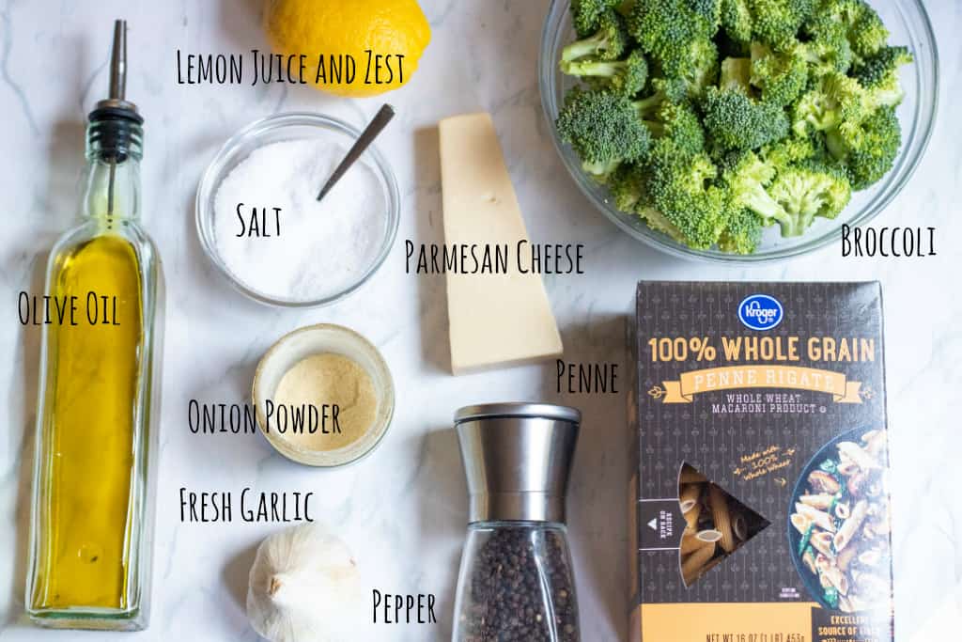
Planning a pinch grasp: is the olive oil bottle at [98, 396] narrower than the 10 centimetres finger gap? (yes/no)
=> yes
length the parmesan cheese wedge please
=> about 12.7 centimetres
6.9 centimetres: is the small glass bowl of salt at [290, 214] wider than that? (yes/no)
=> yes
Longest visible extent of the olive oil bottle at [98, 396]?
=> about 29.5 centimetres
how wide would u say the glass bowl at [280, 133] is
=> about 10.1 centimetres
